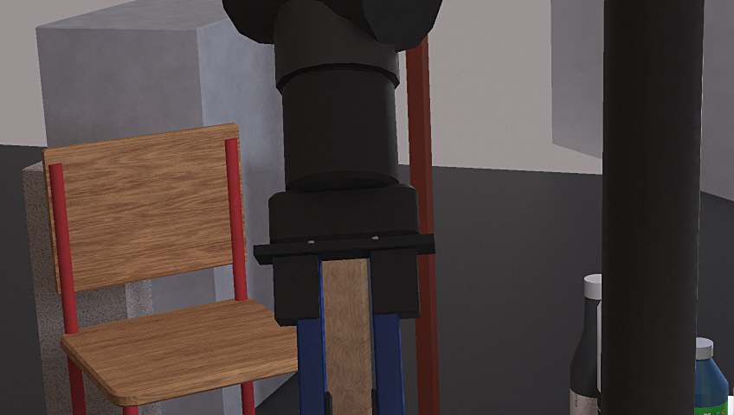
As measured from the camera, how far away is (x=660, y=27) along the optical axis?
3.271ft

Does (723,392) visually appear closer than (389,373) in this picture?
No

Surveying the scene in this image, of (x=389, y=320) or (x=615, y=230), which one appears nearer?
(x=389, y=320)

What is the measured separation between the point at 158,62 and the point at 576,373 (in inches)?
85.87

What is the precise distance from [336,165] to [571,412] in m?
0.812

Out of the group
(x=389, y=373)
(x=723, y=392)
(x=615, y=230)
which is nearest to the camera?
(x=389, y=373)

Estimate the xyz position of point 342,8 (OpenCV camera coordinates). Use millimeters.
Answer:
(-13, -106, 799)

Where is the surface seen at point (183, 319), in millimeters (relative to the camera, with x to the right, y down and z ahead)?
(-386, 237, 3165)

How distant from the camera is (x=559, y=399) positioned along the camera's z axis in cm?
384.7

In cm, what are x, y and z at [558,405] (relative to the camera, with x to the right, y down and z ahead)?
(48.6, 50.4, 380.4)

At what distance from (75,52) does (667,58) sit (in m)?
2.750

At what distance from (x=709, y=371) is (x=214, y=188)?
1800mm

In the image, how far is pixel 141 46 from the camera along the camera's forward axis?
351.7cm

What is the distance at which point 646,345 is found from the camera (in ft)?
3.448

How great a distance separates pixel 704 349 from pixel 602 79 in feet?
15.832

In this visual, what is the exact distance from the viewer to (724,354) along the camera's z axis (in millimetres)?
4105

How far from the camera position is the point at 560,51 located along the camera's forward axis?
6.515 metres

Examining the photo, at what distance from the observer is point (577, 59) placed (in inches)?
252.18

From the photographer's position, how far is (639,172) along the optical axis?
1.024m

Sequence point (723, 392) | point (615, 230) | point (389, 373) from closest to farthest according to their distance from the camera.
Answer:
1. point (389, 373)
2. point (615, 230)
3. point (723, 392)

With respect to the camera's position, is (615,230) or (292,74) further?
(615,230)

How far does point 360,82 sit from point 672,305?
0.355 m

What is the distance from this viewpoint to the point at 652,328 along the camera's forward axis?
1.048m
